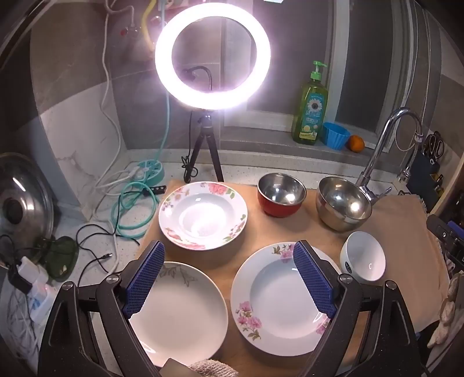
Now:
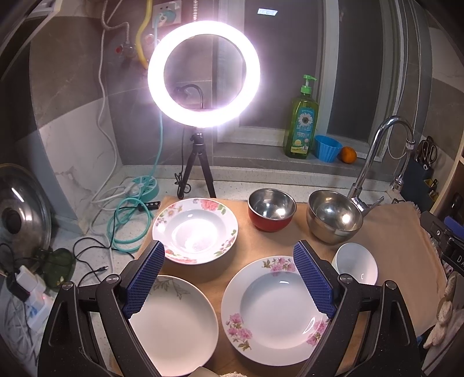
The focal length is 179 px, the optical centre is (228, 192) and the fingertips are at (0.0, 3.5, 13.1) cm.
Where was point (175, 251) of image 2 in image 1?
[182, 236]
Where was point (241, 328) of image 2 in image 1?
[250, 316]
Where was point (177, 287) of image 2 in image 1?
[184, 274]
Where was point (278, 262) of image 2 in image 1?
[288, 248]
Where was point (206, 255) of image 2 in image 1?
[215, 240]
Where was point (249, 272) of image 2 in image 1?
[259, 258]
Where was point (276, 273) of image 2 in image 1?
[286, 260]
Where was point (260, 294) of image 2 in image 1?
[270, 281]
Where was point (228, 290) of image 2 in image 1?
[238, 277]
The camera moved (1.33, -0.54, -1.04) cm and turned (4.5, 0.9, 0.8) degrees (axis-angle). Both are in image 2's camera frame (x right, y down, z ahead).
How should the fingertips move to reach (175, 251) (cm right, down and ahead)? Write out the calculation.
Same point in image 1: (182, 236)
Lens distortion: small
Corrected for the turn = (182, 236) rotated by (-4.5, -0.9, -0.8) degrees = (179, 252)
Shift in x = 179 - 175 = 4 px, too small to triangulate
Depth by eye ≈ 32.2 cm
Right of the camera ≈ -10.4 cm
Down from the camera ≈ 11.3 cm
Offset = (right, down, depth) - fingertips = (-10.4, 11.3, 32.2) - (0.0, 3.5, 13.1) = (-10.4, 7.8, 19.1) cm
If I closed now, would that point be between the fingertips? no
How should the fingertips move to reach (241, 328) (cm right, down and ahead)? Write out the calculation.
Same point in image 1: (250, 316)
Lens distortion: too large to triangulate
Depth by eye ≈ 20.9 cm
Right of the camera ≈ 1.8 cm
Down from the camera ≈ 20.1 cm
Offset = (right, down, depth) - fingertips = (1.8, 20.1, 20.9) - (0.0, 3.5, 13.1) = (1.8, 16.6, 7.8) cm
If I closed now, would that point be between the fingertips? no
